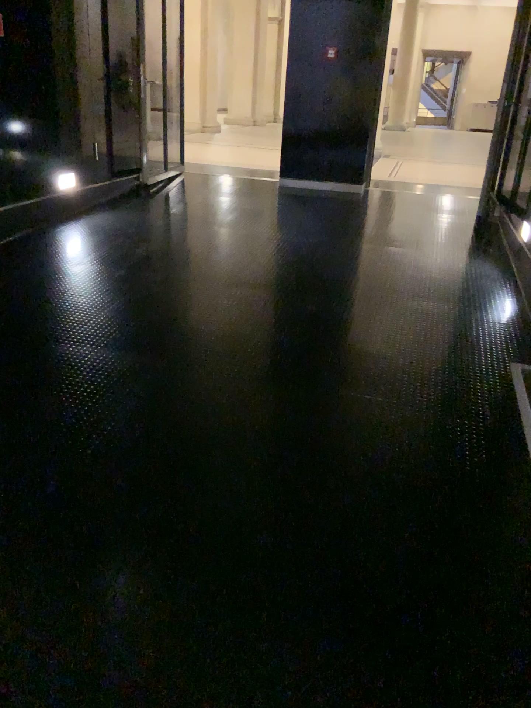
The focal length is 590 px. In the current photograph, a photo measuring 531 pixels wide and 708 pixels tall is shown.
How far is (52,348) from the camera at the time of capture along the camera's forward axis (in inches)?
124

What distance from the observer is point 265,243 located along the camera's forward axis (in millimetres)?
4992

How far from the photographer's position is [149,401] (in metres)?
2.72

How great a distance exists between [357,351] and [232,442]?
3.60 feet

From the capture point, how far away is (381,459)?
2.42 metres

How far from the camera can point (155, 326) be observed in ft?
11.4

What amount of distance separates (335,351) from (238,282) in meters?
1.17

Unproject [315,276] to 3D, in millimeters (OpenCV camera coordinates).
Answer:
(370, -507, 4285)

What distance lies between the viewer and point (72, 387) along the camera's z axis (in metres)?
2.82

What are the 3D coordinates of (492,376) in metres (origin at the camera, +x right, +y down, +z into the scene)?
(1.19, 0.16, 3.06)

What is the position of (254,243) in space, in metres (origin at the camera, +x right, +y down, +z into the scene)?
(-0.08, -0.87, 5.00)

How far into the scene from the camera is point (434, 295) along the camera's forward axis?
4031 millimetres

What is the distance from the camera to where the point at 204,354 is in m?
3.17

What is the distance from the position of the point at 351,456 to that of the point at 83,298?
2.22 m

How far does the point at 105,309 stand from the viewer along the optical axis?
12.1 feet
